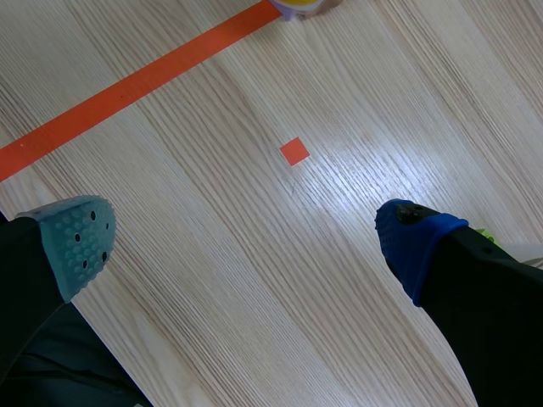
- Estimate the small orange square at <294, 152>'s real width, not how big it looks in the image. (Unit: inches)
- 0.8 inches
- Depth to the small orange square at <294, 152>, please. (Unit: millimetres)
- 292 millimetres
